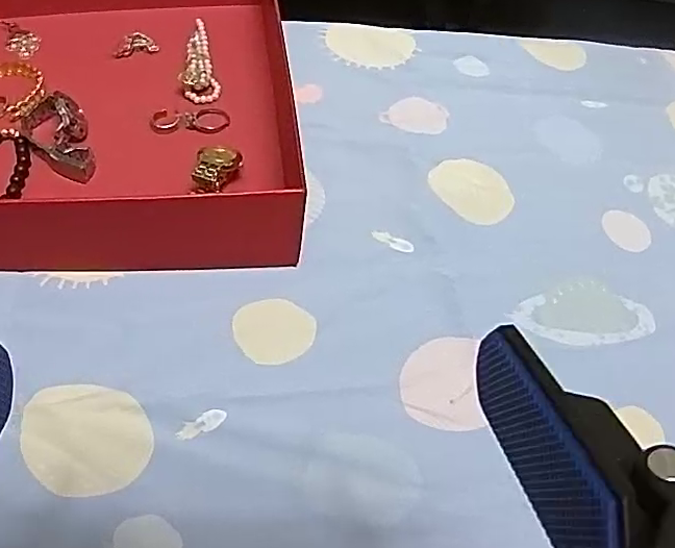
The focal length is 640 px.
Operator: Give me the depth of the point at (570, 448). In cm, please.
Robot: 8.7 centimetres
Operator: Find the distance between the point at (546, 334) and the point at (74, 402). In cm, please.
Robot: 20.4 centimetres
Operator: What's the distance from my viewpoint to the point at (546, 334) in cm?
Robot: 28.2 centimetres
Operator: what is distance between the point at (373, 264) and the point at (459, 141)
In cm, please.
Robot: 10.4 centimetres
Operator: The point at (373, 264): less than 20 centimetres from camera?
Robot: No
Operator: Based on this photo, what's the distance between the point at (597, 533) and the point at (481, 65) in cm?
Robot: 37.3 centimetres
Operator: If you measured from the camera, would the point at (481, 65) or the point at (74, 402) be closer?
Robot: The point at (74, 402)
